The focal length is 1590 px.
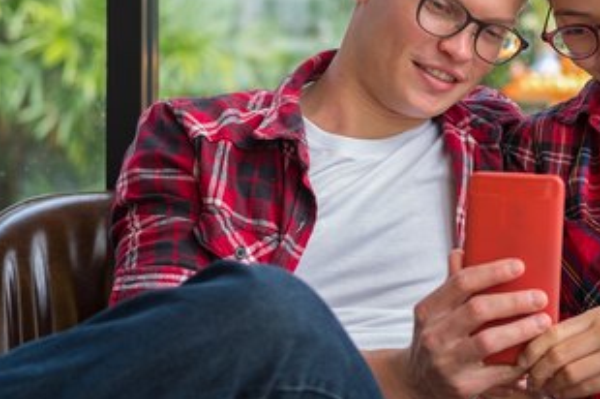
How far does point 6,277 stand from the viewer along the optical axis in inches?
89.0

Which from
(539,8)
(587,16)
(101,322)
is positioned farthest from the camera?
(539,8)

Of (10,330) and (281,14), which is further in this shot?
(281,14)

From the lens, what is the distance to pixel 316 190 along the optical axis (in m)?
2.15

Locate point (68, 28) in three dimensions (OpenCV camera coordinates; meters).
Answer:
(-0.57, -0.42, 3.88)

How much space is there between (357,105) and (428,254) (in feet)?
0.81

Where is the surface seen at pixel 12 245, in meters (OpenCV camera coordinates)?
(-0.41, 0.07, 2.29)

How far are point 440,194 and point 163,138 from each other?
15.1 inches

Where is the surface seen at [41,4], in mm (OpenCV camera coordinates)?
(-649, -488, 3966)

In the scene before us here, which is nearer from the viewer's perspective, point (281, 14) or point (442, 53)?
point (442, 53)

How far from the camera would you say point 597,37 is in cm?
195

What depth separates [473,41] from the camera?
2.06 meters

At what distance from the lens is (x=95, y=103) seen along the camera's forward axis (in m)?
3.66

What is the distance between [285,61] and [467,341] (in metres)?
2.47

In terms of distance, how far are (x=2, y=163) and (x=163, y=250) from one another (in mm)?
1856

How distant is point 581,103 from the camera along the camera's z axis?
6.88ft

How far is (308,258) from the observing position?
2115 millimetres

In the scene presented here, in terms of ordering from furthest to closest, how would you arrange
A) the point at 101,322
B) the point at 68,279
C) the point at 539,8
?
the point at 539,8, the point at 68,279, the point at 101,322

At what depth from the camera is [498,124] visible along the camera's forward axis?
2.20 meters

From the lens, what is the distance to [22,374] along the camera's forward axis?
1.56m

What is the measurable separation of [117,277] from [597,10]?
2.30 ft

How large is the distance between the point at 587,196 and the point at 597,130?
9 centimetres
